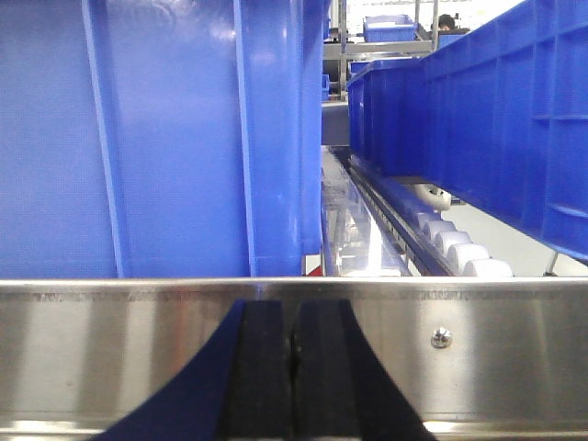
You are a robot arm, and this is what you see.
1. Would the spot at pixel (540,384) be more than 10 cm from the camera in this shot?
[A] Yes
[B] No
A
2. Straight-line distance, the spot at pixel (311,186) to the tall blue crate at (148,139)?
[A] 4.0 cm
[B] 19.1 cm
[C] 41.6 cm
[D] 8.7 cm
D
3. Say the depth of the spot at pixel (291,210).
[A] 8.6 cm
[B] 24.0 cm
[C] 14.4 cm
B
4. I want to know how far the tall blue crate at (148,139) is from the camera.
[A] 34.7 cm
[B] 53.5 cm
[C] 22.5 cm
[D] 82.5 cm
C
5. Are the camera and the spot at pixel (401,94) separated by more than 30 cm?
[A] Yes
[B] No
A
